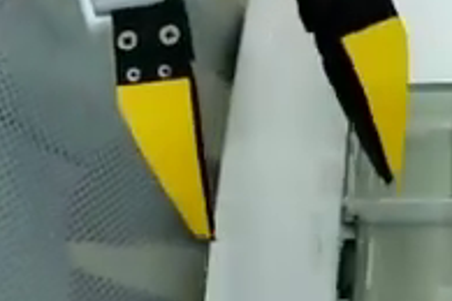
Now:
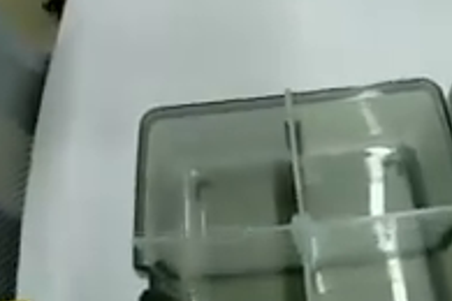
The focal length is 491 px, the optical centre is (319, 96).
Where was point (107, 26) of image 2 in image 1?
out of view
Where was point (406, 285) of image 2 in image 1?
out of view
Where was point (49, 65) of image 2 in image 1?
[240, 20]
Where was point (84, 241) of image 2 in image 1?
[277, 186]
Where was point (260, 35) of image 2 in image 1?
[443, 7]
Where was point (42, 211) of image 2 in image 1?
[237, 156]
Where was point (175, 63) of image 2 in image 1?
hidden
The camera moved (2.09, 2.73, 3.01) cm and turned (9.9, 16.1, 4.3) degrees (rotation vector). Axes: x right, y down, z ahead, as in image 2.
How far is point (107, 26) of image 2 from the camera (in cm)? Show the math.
Match in image 1: out of view, so can't triangulate
Estimated depth: about 26.7 cm
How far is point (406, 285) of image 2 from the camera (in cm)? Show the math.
Match in image 1: out of view, so can't triangulate
Estimated depth: about 18.3 cm
